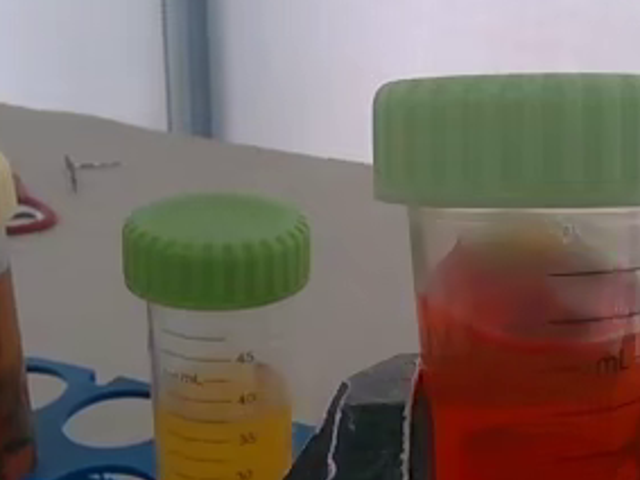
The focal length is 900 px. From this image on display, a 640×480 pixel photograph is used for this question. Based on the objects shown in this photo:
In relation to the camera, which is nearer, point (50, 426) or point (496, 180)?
point (496, 180)

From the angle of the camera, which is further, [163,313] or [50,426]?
[50,426]

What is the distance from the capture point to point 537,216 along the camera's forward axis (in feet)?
0.254

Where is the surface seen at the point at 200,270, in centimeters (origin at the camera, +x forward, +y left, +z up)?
(15.4, 1.9, -0.5)

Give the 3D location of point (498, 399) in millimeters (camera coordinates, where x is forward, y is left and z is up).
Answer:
(82, -17, -15)

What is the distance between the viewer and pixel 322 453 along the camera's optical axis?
72 mm

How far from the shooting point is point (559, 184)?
76 millimetres

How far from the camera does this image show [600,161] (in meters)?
0.075

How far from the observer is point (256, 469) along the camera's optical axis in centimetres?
16.4

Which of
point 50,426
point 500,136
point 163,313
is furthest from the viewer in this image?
point 50,426

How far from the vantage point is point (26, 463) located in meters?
0.200

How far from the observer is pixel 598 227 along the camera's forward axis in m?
0.077

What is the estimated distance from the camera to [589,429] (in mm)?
80

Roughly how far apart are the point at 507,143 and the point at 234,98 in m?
0.949

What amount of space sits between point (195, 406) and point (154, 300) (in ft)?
0.067

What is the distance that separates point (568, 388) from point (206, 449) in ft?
0.315

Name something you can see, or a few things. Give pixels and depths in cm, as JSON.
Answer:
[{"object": "green cap", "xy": [539, 143], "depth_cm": 7.6}]
